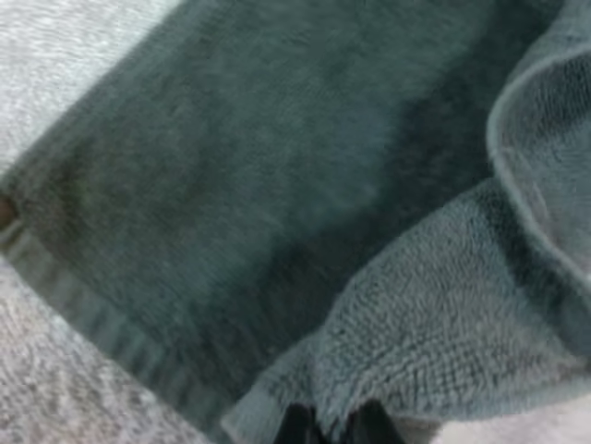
Query: Estimate, in the real 3D scene, the distance from the spot at pixel column 338, row 34 to the towel at column 232, row 185. Give it in cm. Return JSON.
Result: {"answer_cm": 5.0}
Query: What's the camera depth reading for the towel at column 232, row 185? Give it in cm. Return JSON.
Result: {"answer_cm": 13.9}
Query: please estimate depth for the spot at pixel column 126, row 206
Give it in cm. Return JSON.
Result: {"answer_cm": 13.5}
Query: distance camera the spot at pixel column 49, row 272
Give it in cm. Return JSON.
Result: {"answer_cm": 13.0}
Query: Give me the direct distance from the spot at pixel column 71, row 357 to the spot at pixel column 482, row 124. Give it in cm. Return JSON.
Result: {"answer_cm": 11.6}
Query: In this picture, how far from the camera is the spot at pixel column 482, row 124? Give it in cm. Return JSON.
Result: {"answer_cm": 14.8}
